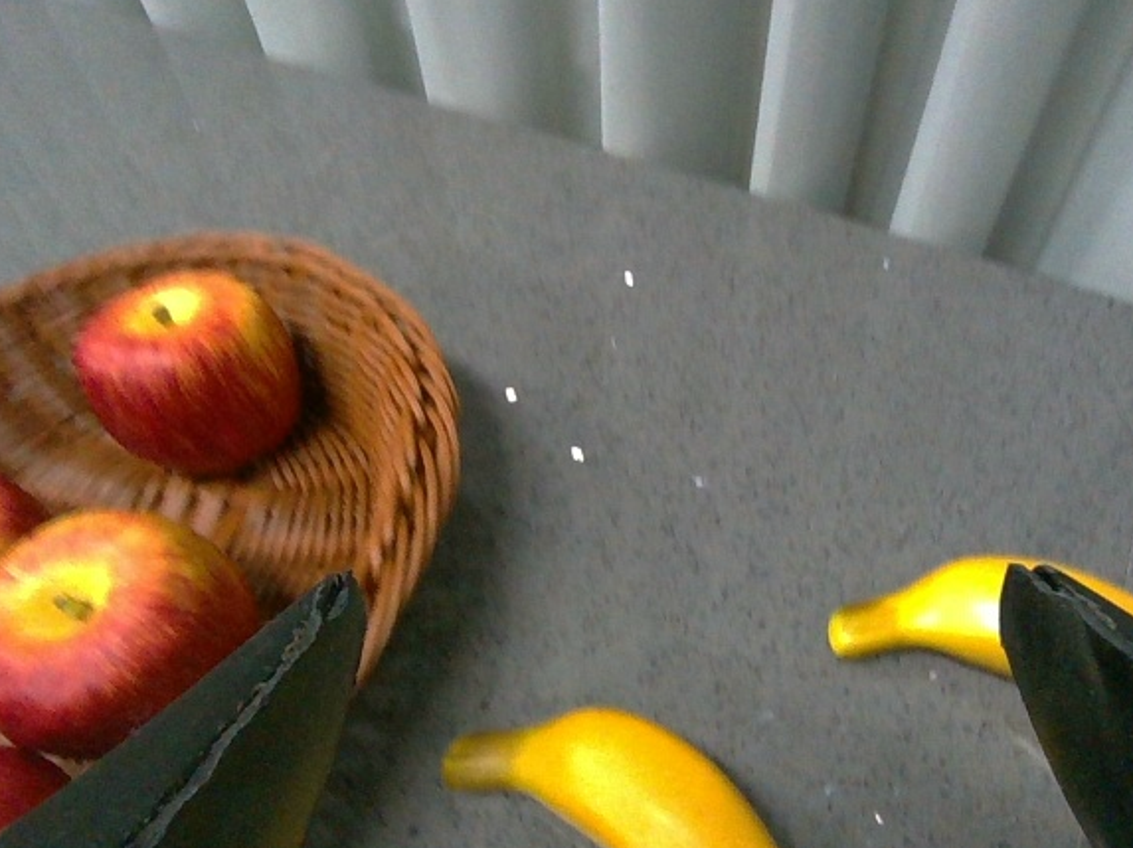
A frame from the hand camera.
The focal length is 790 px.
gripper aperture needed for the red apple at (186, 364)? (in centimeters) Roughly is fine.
about 7 centimeters
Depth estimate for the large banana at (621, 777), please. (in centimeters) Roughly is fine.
about 21 centimeters
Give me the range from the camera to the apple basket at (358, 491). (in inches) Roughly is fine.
about 12 inches
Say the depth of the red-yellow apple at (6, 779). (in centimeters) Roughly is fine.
about 19 centimeters
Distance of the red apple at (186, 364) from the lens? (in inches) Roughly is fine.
about 11 inches
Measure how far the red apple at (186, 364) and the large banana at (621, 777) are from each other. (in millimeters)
about 197 millimeters
